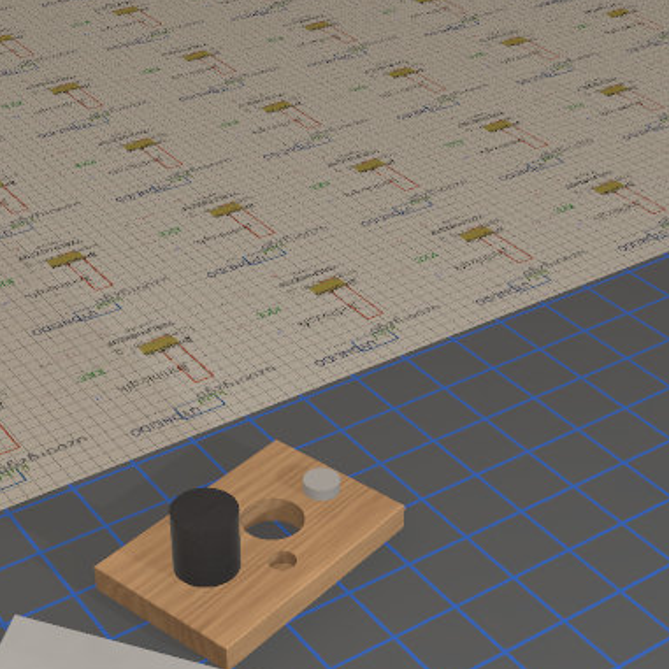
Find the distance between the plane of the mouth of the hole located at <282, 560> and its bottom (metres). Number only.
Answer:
0.008
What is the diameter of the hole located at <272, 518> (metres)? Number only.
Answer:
0.032
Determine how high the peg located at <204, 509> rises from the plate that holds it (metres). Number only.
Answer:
0.034
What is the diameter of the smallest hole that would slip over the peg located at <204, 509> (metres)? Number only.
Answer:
0.032
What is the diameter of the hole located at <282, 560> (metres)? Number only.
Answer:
0.014
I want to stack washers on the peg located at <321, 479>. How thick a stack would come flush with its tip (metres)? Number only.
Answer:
0.006
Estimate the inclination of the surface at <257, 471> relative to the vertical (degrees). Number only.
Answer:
90
